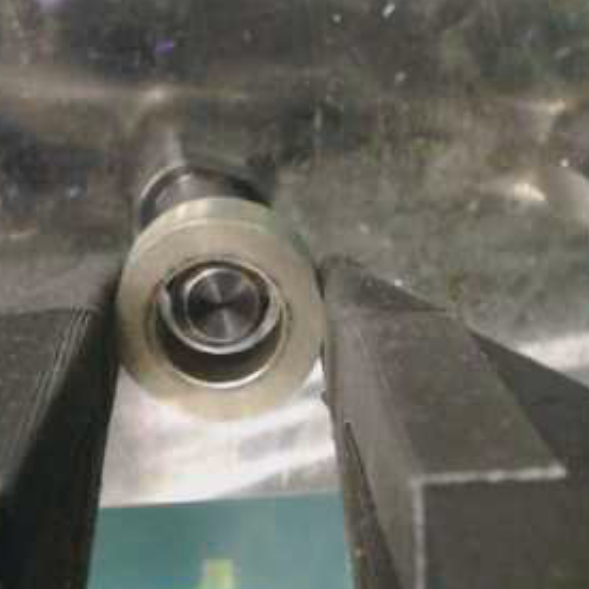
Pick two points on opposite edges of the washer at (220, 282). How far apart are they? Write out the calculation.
Real size ≈ 2.5 cm
Endpoints: (220, 197), (220, 419)
Apparent size = 419 - 197 = 222 px
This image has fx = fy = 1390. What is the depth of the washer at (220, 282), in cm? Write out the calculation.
Distance = focal length · real size / apparent size = 1390 · 2.5 / 222 = 15.7 cm
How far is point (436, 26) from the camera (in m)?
0.210
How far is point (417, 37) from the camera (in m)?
0.210
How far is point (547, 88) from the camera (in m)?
0.214
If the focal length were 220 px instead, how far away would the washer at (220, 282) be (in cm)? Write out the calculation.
Distance = focal length · real size / apparent size = 220 · 2.5 / 222 = 2.5 cm
